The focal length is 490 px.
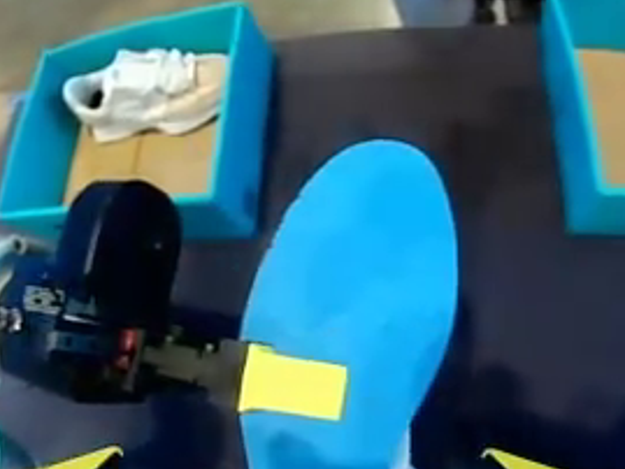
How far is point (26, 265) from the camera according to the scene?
226mm

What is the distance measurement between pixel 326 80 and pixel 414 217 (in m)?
0.547

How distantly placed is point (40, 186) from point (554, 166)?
765mm

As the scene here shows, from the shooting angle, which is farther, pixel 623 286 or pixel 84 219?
pixel 623 286

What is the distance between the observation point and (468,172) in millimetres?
614

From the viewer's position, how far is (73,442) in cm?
63.1

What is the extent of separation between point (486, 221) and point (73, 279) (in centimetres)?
50.7

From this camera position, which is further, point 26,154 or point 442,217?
point 26,154

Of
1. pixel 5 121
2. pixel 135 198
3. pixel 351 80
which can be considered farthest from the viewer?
pixel 5 121

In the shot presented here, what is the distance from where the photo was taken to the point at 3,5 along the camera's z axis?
8.134 feet

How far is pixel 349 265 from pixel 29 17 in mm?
2989

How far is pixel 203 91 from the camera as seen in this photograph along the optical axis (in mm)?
671

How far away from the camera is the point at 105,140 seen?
762 millimetres

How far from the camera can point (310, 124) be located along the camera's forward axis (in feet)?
2.258

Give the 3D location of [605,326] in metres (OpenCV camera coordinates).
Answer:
(0.359, 0.104, 0.515)

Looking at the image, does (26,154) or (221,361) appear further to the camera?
(26,154)

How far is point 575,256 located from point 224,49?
558 mm

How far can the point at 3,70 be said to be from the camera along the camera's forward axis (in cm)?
221.6

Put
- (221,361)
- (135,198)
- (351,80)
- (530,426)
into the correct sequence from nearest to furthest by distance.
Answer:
(221,361), (135,198), (530,426), (351,80)

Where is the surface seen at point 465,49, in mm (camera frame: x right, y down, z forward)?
(227, -278, 669)

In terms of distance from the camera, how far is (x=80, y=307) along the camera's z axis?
0.190m

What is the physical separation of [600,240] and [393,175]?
468 millimetres

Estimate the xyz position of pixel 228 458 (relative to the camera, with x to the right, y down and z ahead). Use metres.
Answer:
(-0.107, 0.285, 0.573)
